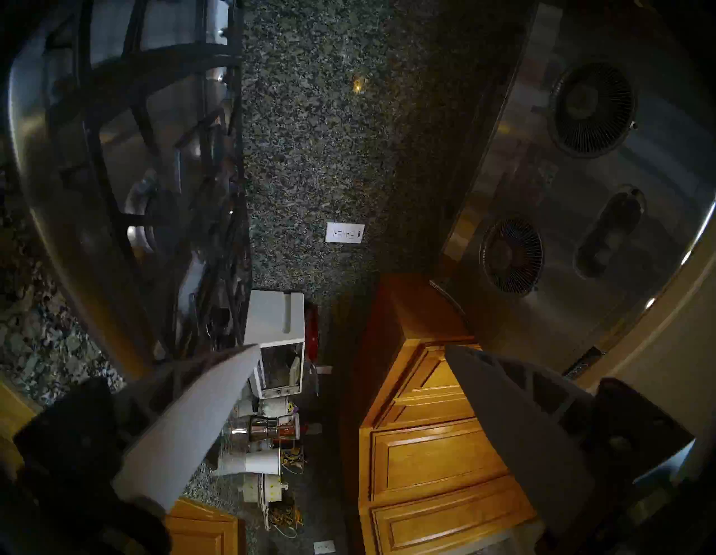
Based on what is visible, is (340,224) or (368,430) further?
(368,430)

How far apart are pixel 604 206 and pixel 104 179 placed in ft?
2.21

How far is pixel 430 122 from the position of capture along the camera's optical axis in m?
0.63

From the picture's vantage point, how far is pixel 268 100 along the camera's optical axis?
0.55 metres

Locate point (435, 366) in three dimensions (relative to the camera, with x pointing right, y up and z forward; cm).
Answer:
(26.1, -29.0, 84.8)

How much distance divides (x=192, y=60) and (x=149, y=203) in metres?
0.15

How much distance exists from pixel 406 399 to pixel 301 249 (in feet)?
2.21

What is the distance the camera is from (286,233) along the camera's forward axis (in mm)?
783

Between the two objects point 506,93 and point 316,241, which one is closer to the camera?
point 506,93

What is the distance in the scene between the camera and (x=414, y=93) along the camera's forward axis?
58.2 centimetres

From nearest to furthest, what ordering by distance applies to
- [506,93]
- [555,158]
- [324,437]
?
[555,158]
[506,93]
[324,437]

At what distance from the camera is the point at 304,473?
1.47m

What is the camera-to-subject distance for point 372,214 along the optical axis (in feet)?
2.57

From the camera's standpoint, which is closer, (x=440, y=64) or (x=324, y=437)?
(x=440, y=64)

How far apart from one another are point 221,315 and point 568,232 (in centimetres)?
68.2

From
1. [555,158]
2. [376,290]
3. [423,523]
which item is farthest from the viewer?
[423,523]

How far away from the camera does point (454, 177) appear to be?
732 mm

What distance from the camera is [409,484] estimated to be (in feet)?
4.10

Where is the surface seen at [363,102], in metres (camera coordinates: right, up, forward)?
(0.023, 0.390, 0.582)

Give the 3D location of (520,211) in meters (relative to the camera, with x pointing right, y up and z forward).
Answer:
(0.399, 0.152, 0.612)

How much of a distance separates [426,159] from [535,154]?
0.26m

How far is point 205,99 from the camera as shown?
30.4 cm

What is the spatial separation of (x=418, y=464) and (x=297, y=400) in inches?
28.69
